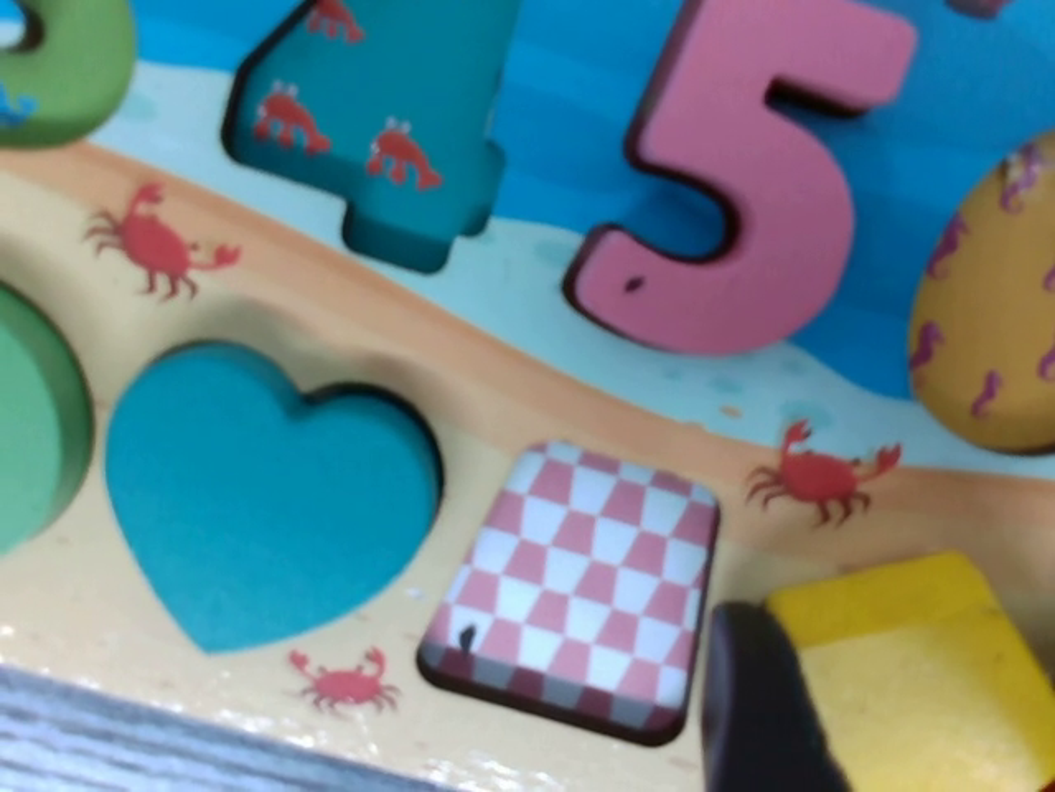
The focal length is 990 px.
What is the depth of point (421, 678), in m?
0.119
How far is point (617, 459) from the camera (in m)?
0.112
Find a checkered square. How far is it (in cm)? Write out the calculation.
Pixel: (577, 584)
Edges: (543, 715), (616, 461)
Apparent size = √((616 − 543)² + (715 − 461)²) = 264 px
Physical size ≈ 3.3 cm
Depth = focal length × physical size / apparent size = 990 × 3.3 / 264 = 12.4 cm
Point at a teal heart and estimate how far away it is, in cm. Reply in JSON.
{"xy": [266, 497], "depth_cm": 10.6}
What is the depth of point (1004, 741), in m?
0.106
